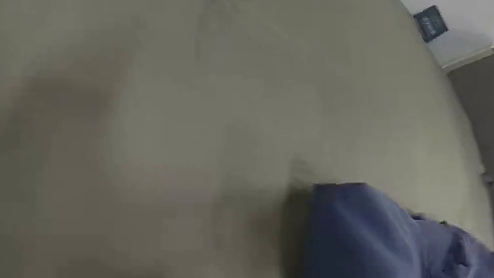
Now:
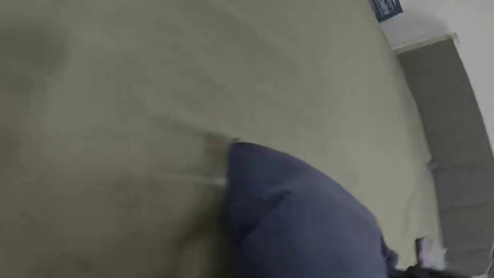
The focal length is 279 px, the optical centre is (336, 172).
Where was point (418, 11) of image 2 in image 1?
[463, 28]
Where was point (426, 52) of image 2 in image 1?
[474, 67]
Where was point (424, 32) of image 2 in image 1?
[471, 48]
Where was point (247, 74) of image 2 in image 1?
[325, 101]
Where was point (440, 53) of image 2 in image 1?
[487, 67]
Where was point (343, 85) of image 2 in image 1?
[396, 105]
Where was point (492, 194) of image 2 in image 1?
out of view
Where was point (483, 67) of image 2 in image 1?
out of view
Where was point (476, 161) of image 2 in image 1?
out of view
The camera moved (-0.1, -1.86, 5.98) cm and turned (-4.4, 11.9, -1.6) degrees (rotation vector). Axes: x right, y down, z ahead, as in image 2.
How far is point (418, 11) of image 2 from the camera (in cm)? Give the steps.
Same point in image 1: (463, 28)
Lens distortion: too large to triangulate
Depth by eye ≈ 112.7 cm
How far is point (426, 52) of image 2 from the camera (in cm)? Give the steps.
Same point in image 1: (474, 67)
Lens distortion: too large to triangulate
Depth by eye ≈ 122.9 cm
